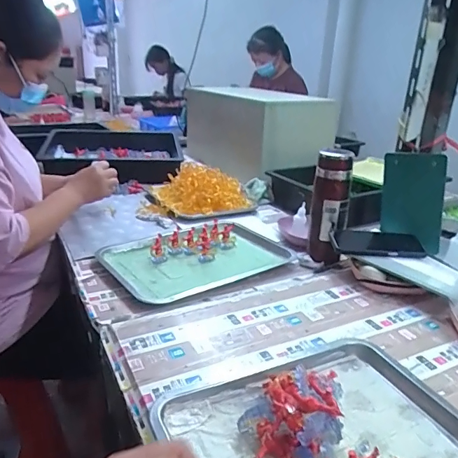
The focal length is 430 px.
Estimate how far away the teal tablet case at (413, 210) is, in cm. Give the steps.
Endpoints: (435, 153), (428, 254)
Physical span ~ 18.8 cm
Apparent span = sqrt((435 - 428)**2 + (254 - 153)**2) = 101 px
Depth = focal length * physical span / apparent span = 430 * 18.8 / 101 = 80.0 cm
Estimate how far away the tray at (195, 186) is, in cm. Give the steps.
Endpoints: (150, 194), (241, 184)
Physical span ~ 25.4 cm
Apparent span = sqrt((241 - 150)**2 + (194 - 184)**2) = 92 px
Depth = focal length * physical span / apparent span = 430 * 25.4 / 92 = 118.7 cm
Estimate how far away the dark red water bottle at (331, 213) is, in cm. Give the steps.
Endpoints: (335, 148), (324, 264)
Physical span ~ 23.2 cm
Apparent span = sqrt((335 - 324)**2 + (264 - 148)**2) = 117 px
Depth = focal length * physical span / apparent span = 430 * 23.2 / 117 = 85.3 cm
